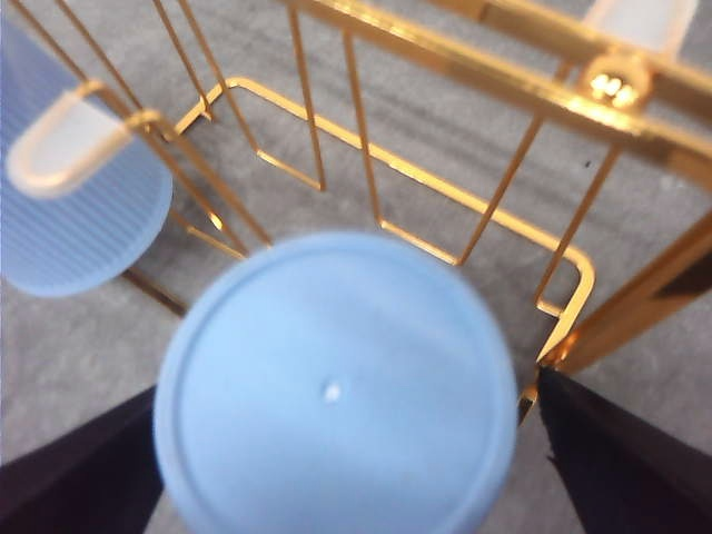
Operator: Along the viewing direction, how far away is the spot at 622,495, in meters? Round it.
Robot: 0.08 m.
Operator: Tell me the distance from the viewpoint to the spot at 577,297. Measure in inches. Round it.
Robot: 9 in.
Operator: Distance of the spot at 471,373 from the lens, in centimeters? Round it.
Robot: 8 cm.
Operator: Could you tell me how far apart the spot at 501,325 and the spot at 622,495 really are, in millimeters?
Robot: 146 mm.
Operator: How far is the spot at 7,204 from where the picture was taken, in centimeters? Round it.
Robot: 16 cm.
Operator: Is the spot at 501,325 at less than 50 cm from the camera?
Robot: Yes.
